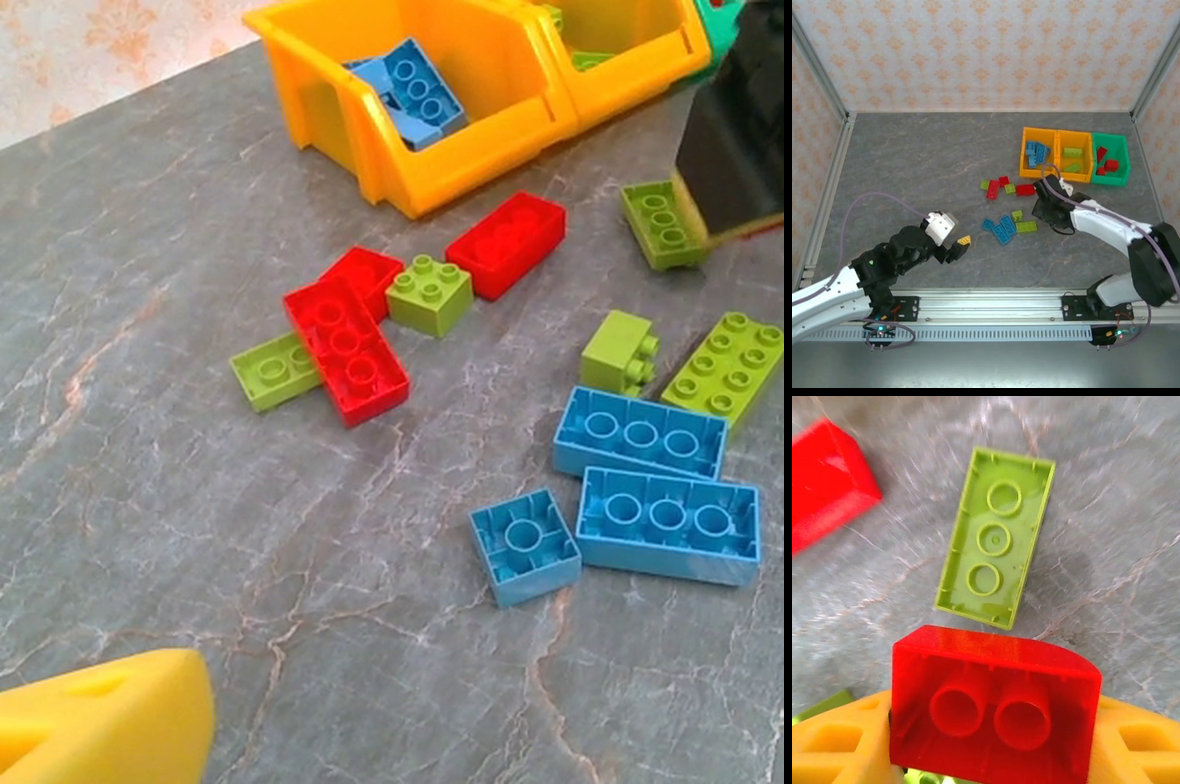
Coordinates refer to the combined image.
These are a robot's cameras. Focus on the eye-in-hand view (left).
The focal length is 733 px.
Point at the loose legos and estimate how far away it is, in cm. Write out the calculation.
Location: (654, 432)
Edge pixels: (558, 426), (721, 463)
Span in pixels = sqrt((721 - 558)^2 + (463 - 426)^2) = 167 px
Real span ≈ 6.5 cm
Depth = focal length * real span / span in pixels = 733 * 6.5 / 167 = 28.5 cm
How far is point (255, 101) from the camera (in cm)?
54.2
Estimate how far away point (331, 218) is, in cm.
43.8
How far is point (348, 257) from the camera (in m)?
0.374
